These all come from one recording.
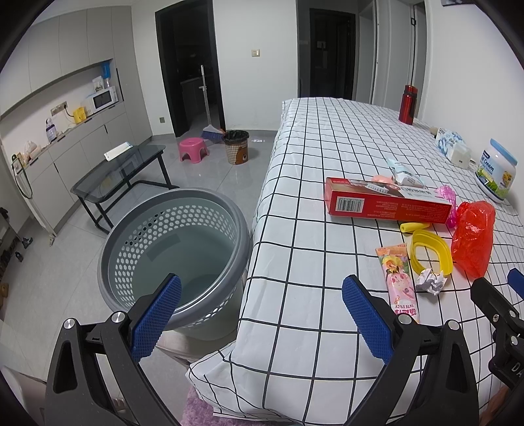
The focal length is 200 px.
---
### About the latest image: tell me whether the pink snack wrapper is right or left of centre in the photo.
Right

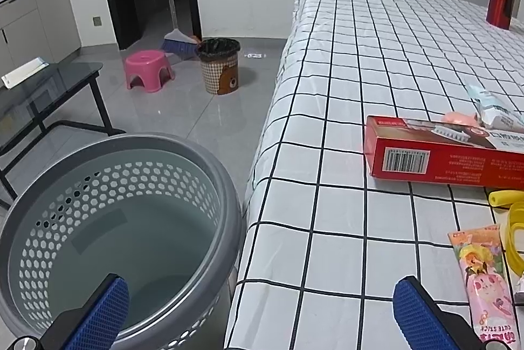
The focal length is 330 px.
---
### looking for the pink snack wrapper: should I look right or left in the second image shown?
Right

